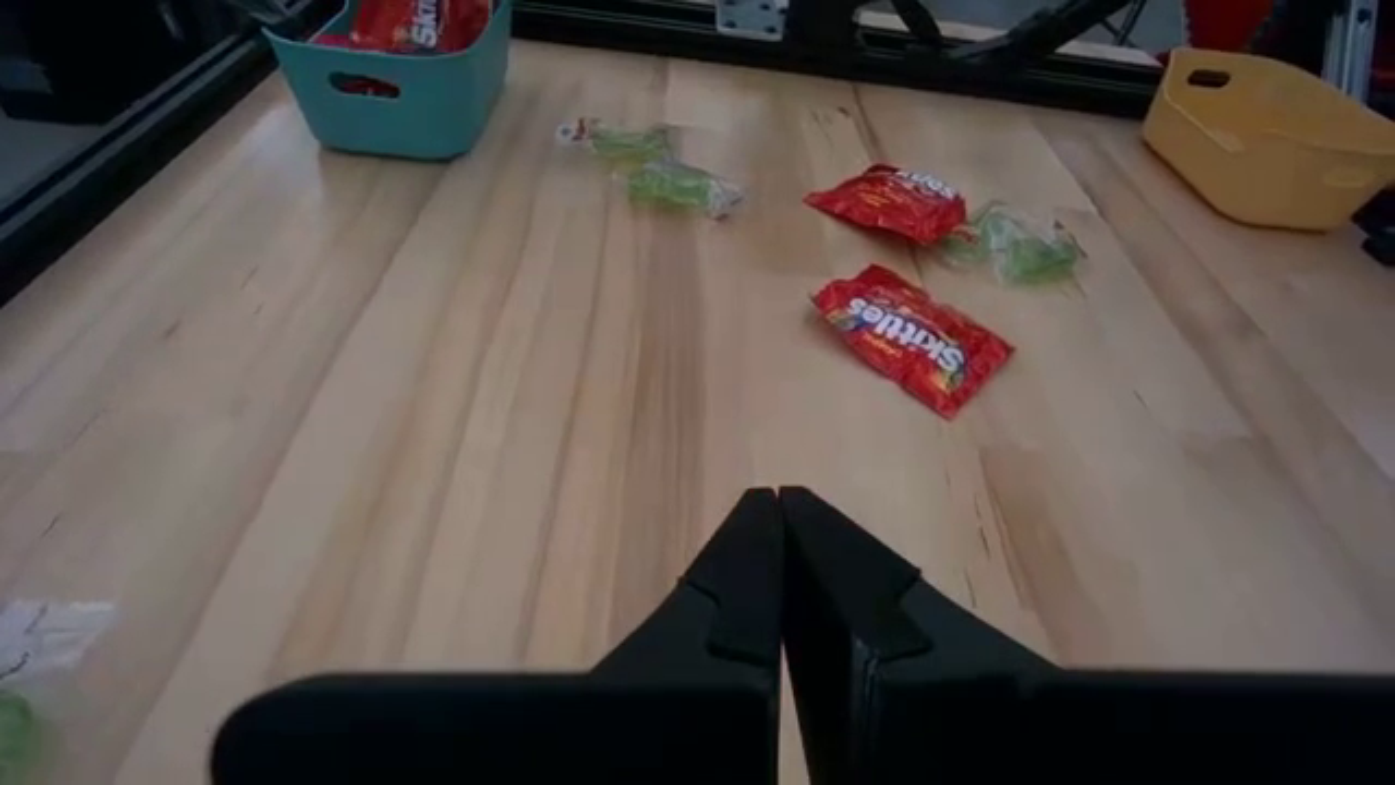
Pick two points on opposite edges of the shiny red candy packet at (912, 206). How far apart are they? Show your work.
Physical size ~ 7.1 cm
Edge pixels: (841, 184), (964, 222)
Apparent size = sqrt((964 - 841)**2 + (222 - 184)**2) = 129 px
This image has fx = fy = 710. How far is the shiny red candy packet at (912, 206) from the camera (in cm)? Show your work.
Distance from the camera = focal length * physical size / apparent size = 710 * 7.1 / 129 = 39.1 cm
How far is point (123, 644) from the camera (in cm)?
19.0
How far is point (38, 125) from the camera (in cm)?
185.2
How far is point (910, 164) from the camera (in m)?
0.453
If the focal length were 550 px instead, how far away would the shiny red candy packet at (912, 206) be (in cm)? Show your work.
Distance from the camera = focal length * physical size / apparent size = 550 * 7.1 / 129 = 30.3 cm
